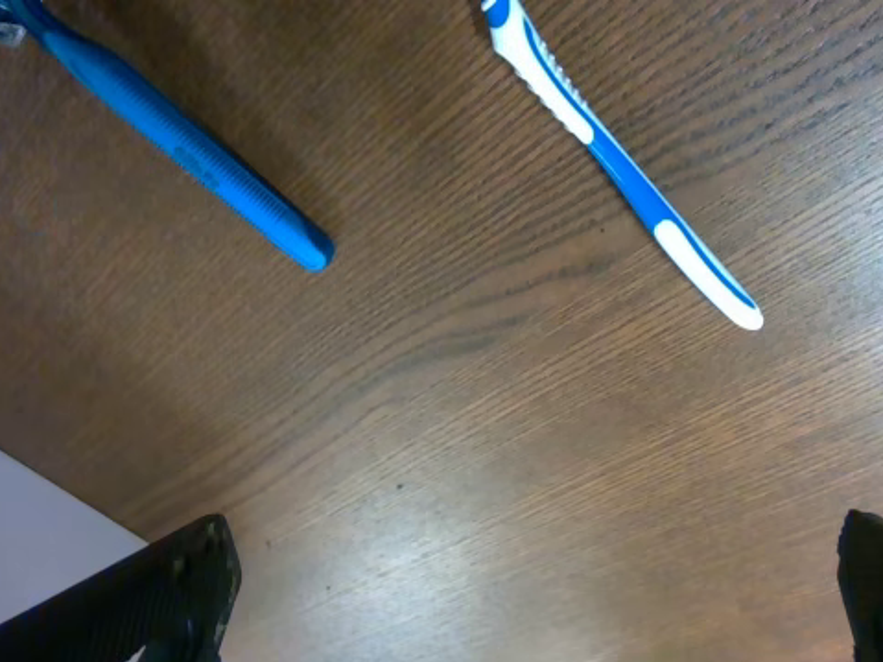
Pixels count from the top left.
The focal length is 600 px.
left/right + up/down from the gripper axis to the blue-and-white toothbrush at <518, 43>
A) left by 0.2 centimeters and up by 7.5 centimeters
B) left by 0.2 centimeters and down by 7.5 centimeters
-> A) left by 0.2 centimeters and up by 7.5 centimeters
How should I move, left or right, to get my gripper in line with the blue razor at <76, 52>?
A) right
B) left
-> B) left
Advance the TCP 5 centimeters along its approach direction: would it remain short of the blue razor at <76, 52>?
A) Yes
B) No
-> A) Yes
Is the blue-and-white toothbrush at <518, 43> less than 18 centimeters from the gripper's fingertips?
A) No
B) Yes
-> B) Yes
